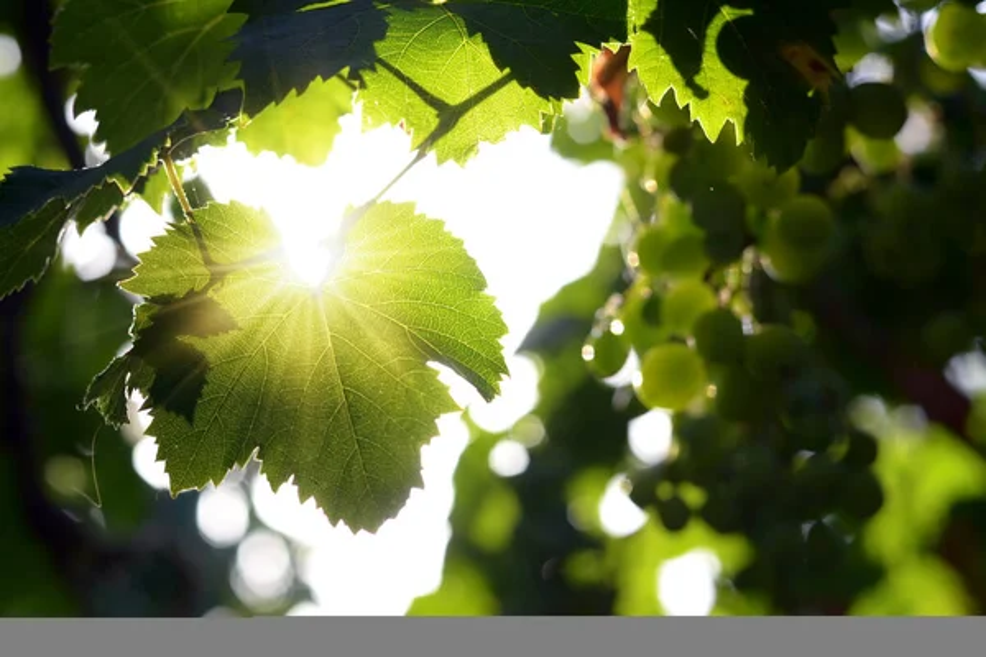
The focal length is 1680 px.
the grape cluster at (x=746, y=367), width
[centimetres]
9.4 cm
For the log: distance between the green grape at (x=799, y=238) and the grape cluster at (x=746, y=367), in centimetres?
Close to 3.6 cm.
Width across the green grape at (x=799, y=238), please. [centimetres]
Something like 1.7 cm.
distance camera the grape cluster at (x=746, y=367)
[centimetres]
43.7 cm, roughly.
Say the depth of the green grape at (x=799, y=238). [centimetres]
Estimated at 42.8 cm.
